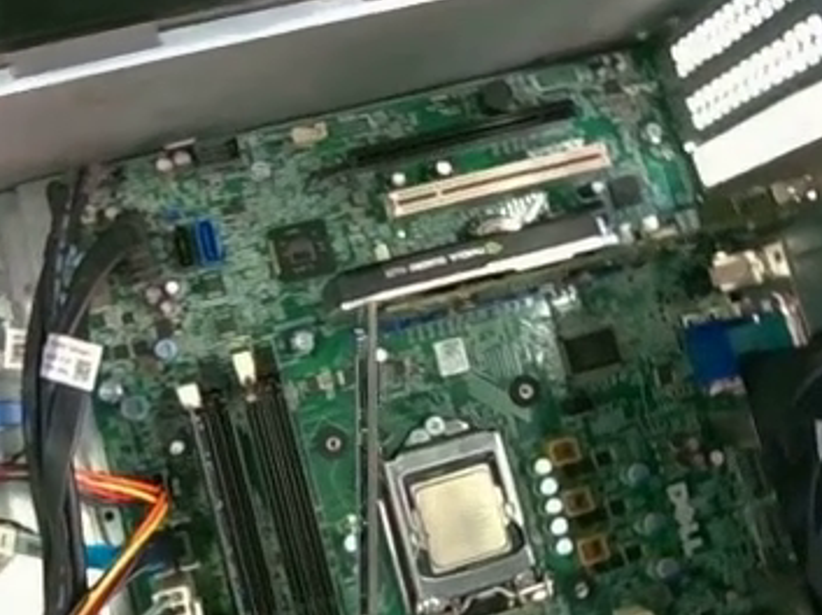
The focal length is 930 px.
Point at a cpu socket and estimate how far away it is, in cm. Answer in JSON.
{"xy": [464, 557], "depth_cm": 32.9}
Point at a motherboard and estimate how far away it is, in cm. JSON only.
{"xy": [578, 557], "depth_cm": 33.4}
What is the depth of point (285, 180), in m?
0.35
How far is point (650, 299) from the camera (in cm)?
35.5
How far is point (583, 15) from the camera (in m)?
0.33
